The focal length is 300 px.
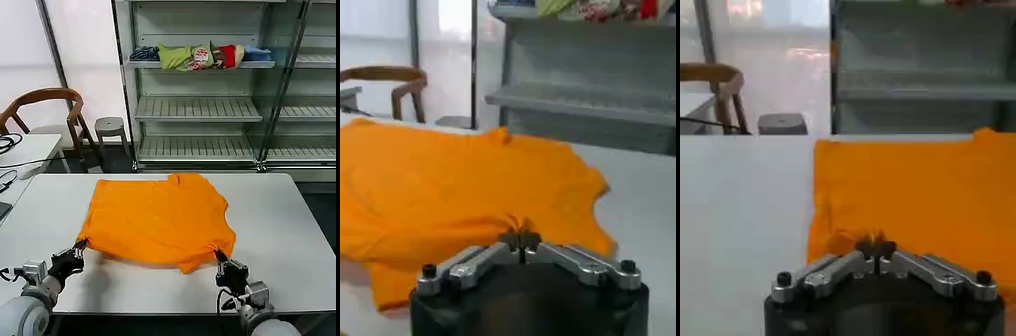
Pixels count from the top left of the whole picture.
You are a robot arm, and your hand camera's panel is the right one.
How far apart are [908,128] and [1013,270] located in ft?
4.782

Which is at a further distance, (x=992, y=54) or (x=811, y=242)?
(x=992, y=54)

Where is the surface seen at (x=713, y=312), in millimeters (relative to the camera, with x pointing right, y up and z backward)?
(-111, -119, -248)

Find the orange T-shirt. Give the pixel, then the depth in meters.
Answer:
(1001, 205), 0.391 meters

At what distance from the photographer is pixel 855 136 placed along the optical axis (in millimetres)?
612

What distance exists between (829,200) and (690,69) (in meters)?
1.534

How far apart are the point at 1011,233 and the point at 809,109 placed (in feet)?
5.394

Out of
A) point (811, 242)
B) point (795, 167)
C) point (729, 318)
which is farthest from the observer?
point (795, 167)

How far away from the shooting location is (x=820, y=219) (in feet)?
1.154

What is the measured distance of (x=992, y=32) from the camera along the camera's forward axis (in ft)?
4.965

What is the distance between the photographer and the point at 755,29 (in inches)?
66.07

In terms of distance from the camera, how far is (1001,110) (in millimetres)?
1648

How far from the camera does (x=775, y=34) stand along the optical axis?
1.690 m

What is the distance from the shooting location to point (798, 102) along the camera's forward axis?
1.851 metres

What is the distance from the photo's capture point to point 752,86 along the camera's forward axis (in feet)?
5.949

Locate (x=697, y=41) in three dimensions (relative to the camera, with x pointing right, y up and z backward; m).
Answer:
(-0.843, 0.706, -1.703)

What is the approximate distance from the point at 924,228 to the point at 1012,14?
1.574 meters

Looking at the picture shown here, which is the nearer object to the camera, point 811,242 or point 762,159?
point 811,242
